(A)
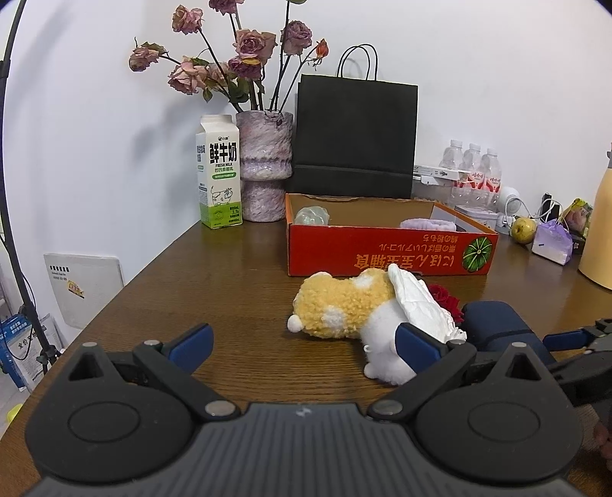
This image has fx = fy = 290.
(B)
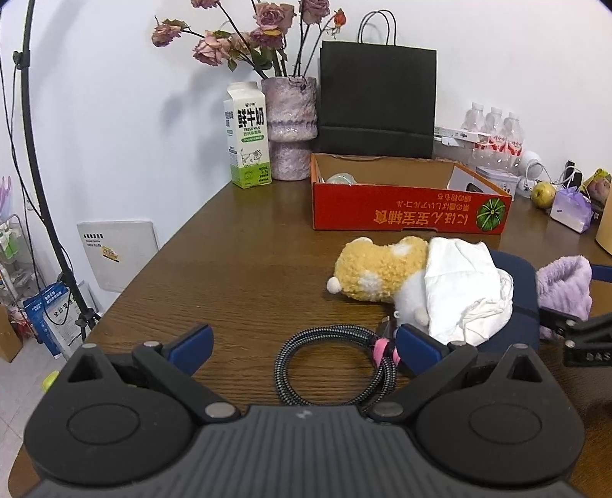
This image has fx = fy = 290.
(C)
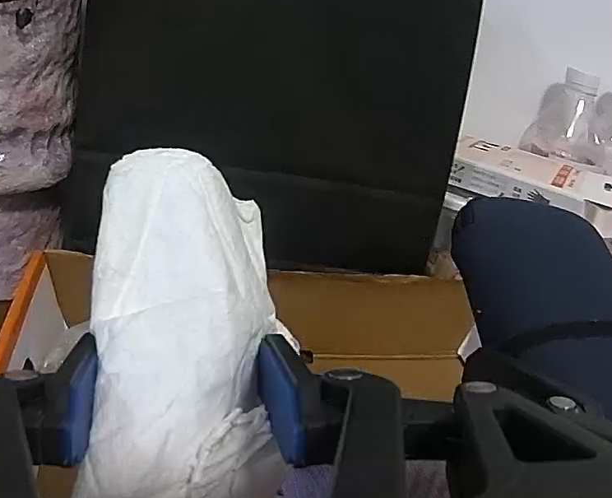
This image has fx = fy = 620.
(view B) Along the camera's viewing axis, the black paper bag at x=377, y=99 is 545 millimeters out.
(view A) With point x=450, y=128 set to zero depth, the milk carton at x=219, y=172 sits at -100 millimeters.
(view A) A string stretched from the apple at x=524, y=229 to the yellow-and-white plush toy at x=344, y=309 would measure 603 millimeters.
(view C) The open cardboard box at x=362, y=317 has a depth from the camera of 434 millimeters.
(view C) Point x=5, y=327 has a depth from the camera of 286 millimeters.
